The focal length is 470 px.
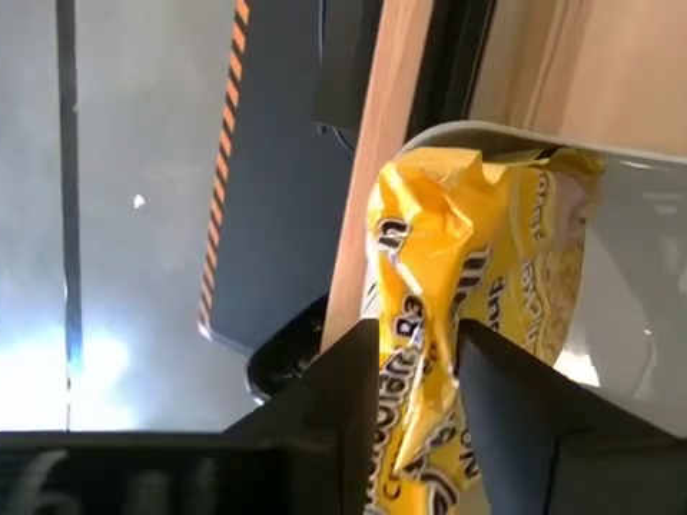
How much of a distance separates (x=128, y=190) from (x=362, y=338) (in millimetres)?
1184

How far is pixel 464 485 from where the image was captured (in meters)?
0.117

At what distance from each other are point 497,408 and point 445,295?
2.6 centimetres

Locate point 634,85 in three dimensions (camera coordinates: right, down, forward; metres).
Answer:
(0.105, -0.062, 0.158)

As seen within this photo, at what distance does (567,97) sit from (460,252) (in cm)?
11.2

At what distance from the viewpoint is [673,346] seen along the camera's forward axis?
0.173m

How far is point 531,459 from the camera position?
0.065m

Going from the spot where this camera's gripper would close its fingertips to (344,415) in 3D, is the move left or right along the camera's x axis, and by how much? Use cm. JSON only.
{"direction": "left", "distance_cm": 1.9}

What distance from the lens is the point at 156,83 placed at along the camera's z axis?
1.028 metres

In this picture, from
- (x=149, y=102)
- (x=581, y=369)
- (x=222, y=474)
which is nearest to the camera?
(x=222, y=474)

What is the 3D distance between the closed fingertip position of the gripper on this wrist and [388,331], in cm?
1.0

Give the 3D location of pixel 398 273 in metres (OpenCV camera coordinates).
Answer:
(0.012, 0.004, 0.100)

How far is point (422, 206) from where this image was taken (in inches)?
3.84

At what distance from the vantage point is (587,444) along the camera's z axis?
0.053 m

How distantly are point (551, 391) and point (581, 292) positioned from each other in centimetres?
13.2

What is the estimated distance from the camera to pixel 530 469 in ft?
0.214

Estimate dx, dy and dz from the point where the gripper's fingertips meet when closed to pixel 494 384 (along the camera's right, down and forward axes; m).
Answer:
(0.007, 0.002, -0.030)

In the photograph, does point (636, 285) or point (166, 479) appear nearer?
point (166, 479)

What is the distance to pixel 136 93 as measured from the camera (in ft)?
3.467

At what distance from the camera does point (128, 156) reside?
1117 mm

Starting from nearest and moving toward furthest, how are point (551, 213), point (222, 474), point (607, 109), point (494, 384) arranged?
point (222, 474) < point (494, 384) < point (551, 213) < point (607, 109)

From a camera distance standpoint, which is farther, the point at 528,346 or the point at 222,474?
the point at 528,346

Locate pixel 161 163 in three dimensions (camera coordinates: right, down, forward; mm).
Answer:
(-408, -211, 1082)

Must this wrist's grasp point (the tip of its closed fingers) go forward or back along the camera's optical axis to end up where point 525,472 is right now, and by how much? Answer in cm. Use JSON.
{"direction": "back", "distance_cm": 4.1}

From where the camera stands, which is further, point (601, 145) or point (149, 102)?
point (149, 102)

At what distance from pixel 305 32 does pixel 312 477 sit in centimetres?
25.2
